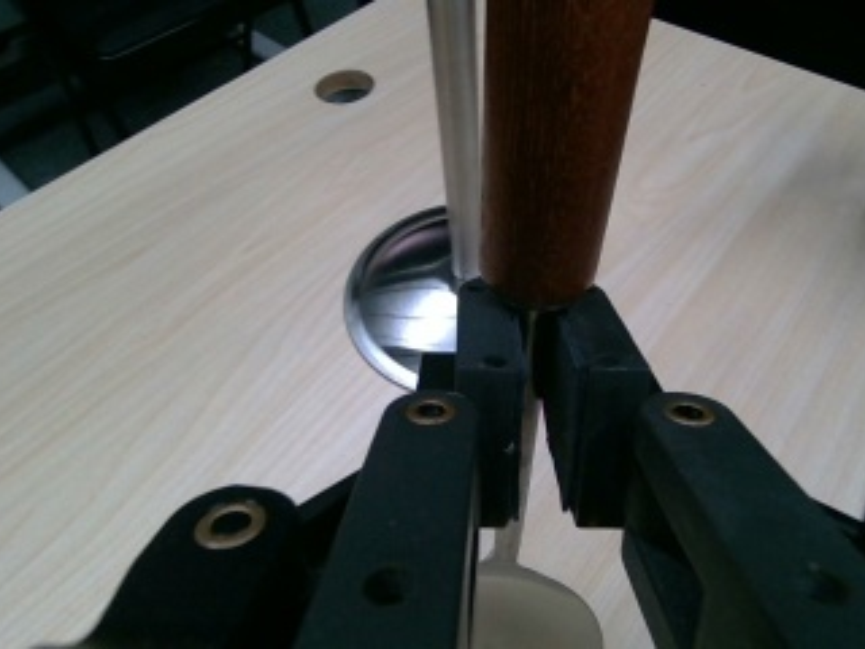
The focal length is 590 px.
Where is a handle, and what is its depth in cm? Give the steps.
Location: (560, 133)
Edge pixels: (485, 151), (621, 154)
Size in the image = √((621 − 485)² + (154 − 151)²) = 136 px
Physical size ≈ 1.8 cm
Depth = focal length × physical size ÷ size in the image = 590 × 1.8 ÷ 136 = 7.8 cm
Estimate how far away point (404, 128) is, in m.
0.448
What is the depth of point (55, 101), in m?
1.570
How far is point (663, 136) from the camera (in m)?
0.435
